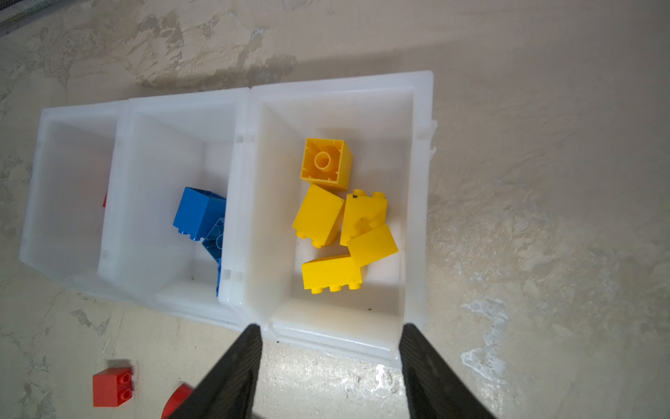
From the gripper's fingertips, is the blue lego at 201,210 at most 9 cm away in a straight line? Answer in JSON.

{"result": false}

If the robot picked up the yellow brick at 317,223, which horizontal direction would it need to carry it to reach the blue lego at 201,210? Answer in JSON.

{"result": "left"}

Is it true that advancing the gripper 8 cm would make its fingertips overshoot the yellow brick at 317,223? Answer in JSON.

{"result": false}

